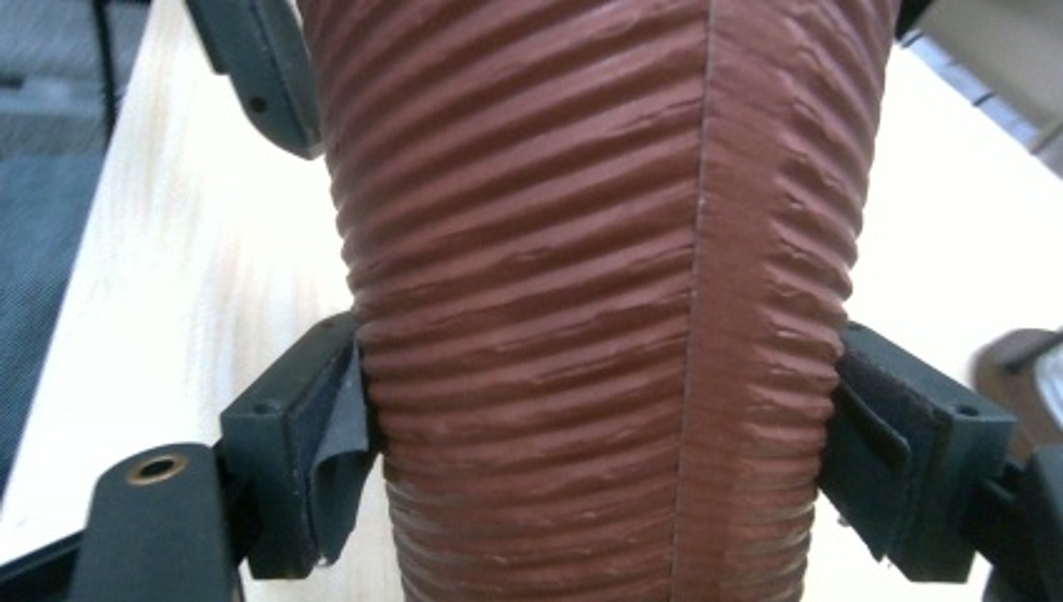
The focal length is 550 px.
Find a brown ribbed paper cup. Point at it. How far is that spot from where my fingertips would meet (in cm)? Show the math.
Where the fingertips would meet: at (573, 333), depth ≈ 11.2 cm
Brown ribbed paper cup: at (600, 156), depth ≈ 5.0 cm
Ahead = object depth - fingertip depth = 5.0 - 11.2 = -6.2 cm
Right of the fingertips ≈ -0.2 cm
Down from the fingertips ≈ -2.0 cm
Total distance = √(ahead² + right² + down²) = √((-6.2)² + (-0.2)² + (-2.0)²) = 6.5 cm
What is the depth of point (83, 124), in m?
1.001
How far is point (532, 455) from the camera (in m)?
0.060
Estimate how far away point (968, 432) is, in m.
0.061
